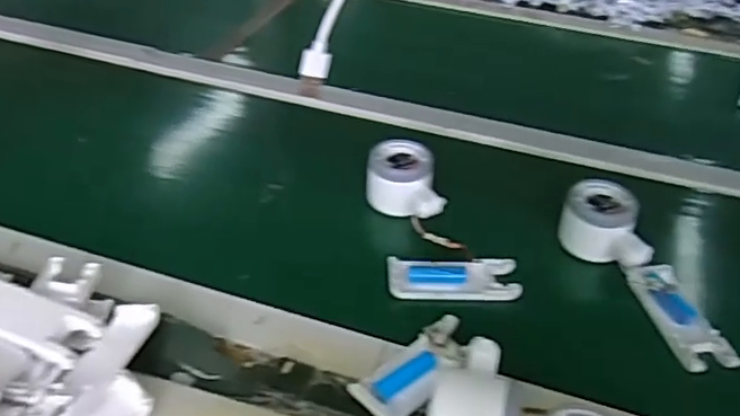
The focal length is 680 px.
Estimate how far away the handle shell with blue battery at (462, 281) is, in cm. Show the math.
Endpoints: (388, 284), (522, 286)
Real size ≈ 11.2 cm
Size in the image = √((522 - 388)² + (286 - 284)²) = 134 px
Depth = focal length · real size / size in the image = 680 · 11.2 / 134 = 56.8 cm
